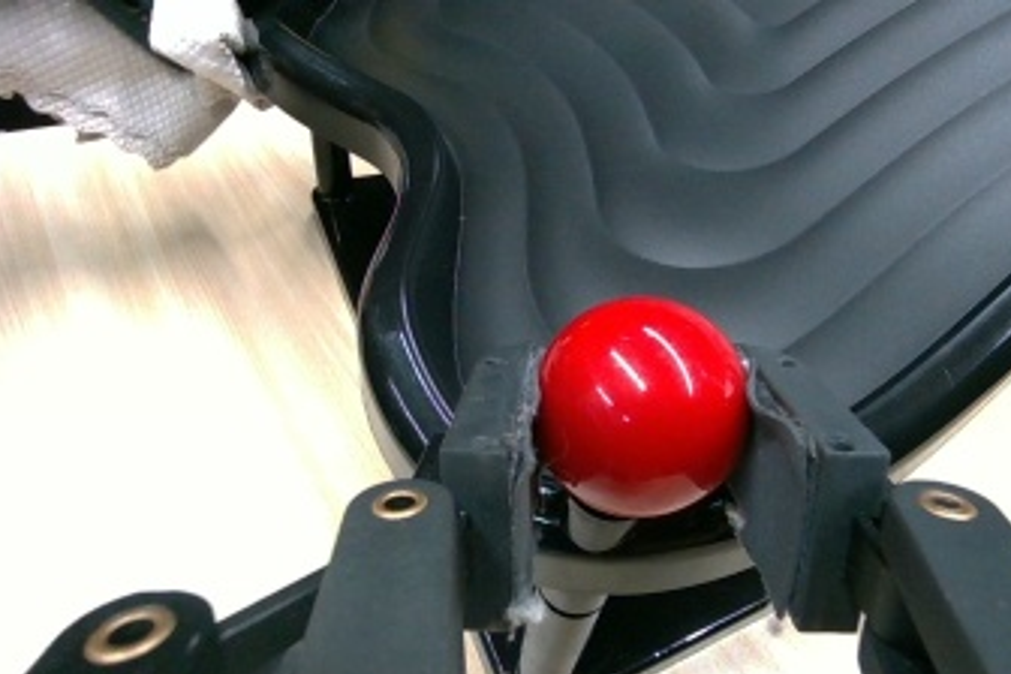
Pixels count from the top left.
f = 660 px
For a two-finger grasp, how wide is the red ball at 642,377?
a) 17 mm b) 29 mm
b
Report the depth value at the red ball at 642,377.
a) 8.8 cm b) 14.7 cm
a
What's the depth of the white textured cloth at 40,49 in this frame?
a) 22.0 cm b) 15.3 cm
a
